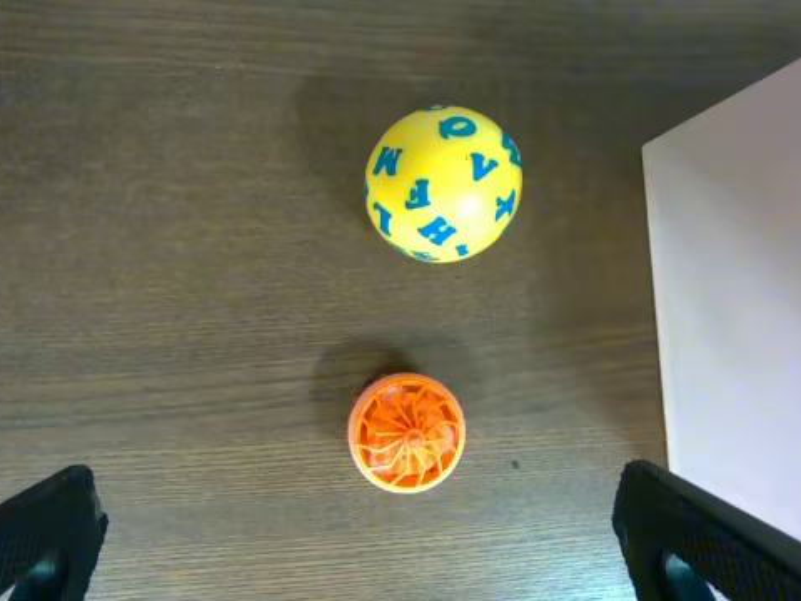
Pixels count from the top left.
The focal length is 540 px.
Question: Which vertical direction in the frame gets the orange disc over to the yellow letter ball?
Answer: up

Question: Can you tell me if the orange disc is narrow enough for a gripper that opens to 9.1 centimetres? Yes or no?
Answer: Yes

Question: I need to know whether the yellow letter ball is too wide for fingers that open to 3.5 centimetres. Is it? Yes or no?
Answer: Yes

